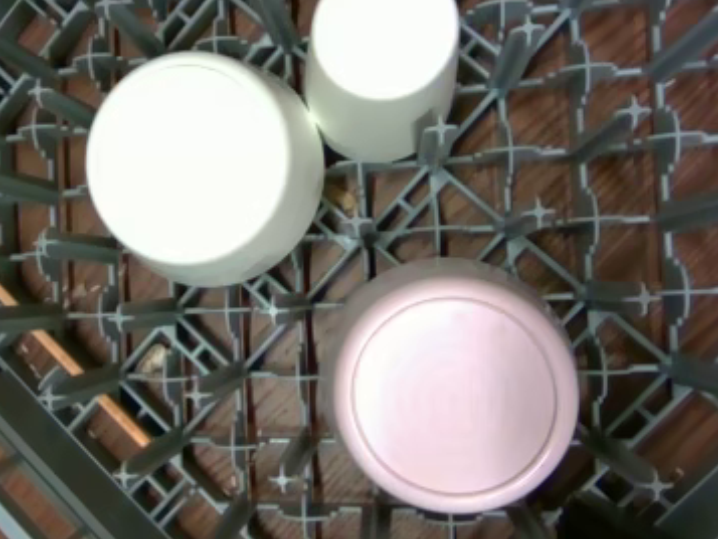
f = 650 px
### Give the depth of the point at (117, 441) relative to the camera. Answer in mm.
About 378 millimetres

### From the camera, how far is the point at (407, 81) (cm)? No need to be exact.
About 27 centimetres

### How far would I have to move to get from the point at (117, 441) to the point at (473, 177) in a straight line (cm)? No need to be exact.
About 26 centimetres

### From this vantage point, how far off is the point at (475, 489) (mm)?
About 279 millimetres

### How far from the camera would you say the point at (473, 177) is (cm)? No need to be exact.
About 37 centimetres

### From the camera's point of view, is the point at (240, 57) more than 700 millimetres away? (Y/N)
N

